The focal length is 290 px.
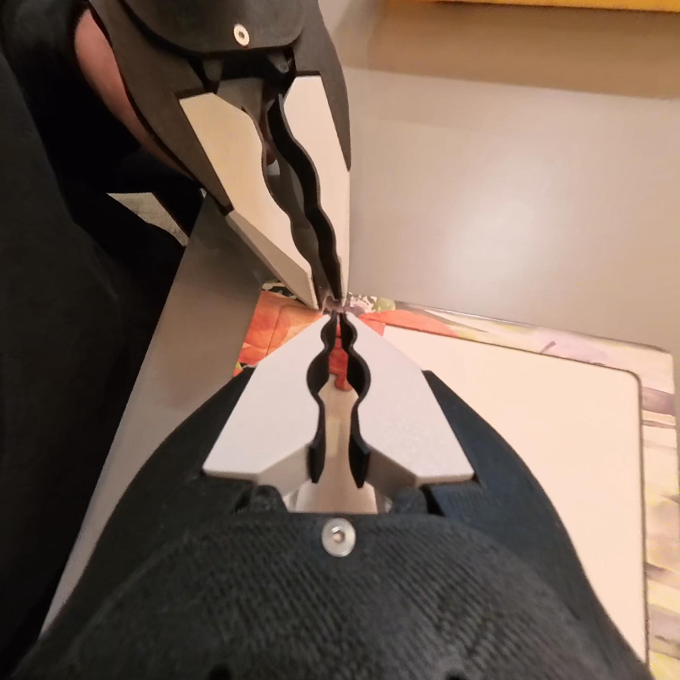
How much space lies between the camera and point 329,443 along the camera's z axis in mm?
147

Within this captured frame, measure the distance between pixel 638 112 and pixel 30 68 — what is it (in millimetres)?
368

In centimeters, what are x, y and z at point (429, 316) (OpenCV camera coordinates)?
(5.1, -1.4, 16.1)

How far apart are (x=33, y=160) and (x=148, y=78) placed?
9.7 centimetres

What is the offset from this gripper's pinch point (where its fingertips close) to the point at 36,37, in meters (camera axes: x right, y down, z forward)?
(-0.163, -0.148, 0.000)

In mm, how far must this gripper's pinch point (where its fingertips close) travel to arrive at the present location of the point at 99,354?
133

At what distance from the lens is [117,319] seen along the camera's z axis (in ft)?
0.546

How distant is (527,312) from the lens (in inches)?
6.12

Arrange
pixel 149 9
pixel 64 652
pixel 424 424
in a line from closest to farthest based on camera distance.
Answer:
pixel 64 652 < pixel 424 424 < pixel 149 9

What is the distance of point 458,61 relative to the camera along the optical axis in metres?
0.215

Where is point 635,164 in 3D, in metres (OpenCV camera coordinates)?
(0.180, -0.107, 0.174)

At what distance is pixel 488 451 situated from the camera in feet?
0.226

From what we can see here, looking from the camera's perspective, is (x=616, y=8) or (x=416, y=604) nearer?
(x=416, y=604)

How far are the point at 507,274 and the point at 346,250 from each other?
93 mm

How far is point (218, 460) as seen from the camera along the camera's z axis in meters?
0.066

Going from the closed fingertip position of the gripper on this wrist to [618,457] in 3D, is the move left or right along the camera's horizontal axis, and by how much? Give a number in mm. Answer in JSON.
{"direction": "right", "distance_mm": 128}

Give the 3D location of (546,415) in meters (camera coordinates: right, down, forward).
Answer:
(0.101, 0.037, 0.140)

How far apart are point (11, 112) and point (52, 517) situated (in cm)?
19.7

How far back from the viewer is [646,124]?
0.181 meters

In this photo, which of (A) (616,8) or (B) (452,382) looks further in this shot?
(A) (616,8)

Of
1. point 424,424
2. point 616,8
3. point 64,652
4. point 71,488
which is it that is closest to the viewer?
point 64,652

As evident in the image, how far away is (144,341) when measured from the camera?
0.181m

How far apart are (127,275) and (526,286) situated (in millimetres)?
254

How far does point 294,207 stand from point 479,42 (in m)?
0.195

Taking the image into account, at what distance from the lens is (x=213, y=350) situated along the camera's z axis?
170 mm

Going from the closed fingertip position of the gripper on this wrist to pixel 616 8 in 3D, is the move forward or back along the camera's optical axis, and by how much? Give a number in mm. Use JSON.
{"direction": "forward", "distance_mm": 58}

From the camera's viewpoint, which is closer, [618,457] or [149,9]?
[149,9]
